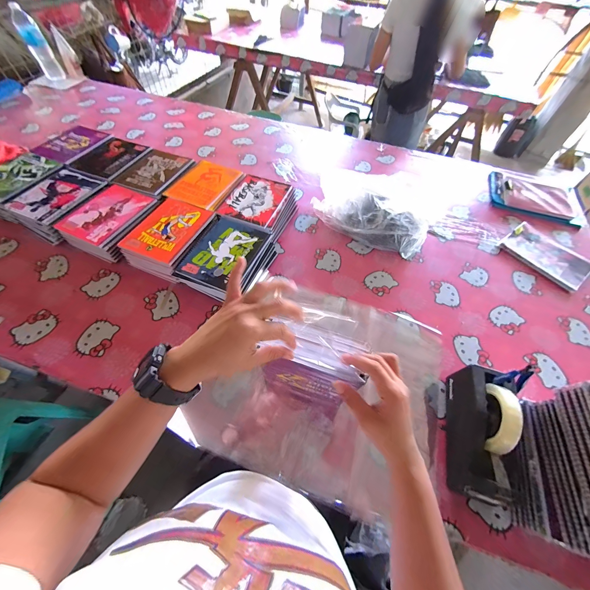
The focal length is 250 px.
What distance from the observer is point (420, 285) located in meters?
0.67

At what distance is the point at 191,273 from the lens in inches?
22.70

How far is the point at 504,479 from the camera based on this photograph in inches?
14.38

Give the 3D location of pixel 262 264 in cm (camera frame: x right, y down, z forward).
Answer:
(-8.5, -8.0, 65.8)

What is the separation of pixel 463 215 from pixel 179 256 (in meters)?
0.89

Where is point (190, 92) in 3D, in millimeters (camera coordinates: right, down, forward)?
(-886, -1723, 2163)

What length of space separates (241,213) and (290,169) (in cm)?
36.0

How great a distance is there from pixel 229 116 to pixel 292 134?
0.30 m

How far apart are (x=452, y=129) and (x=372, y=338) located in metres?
1.88

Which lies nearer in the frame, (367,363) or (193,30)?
(367,363)

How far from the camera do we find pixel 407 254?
718 millimetres

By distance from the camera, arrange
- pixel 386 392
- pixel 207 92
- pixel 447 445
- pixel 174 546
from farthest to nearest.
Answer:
pixel 207 92, pixel 447 445, pixel 386 392, pixel 174 546

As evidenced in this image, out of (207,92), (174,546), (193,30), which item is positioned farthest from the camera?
(207,92)

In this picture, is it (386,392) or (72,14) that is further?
(72,14)

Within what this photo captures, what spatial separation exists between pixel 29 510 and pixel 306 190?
0.90 m

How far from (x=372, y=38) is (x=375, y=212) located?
4.768 ft

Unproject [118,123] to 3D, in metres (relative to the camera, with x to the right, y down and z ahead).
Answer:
(-0.746, -0.726, 1.074)

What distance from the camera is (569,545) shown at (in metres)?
0.35

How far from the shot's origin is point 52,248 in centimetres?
67.9

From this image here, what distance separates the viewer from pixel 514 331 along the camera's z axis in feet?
2.00

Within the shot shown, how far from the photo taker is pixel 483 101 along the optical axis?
4.782 ft

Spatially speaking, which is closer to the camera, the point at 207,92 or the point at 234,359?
the point at 234,359

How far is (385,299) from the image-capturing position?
2.112 ft
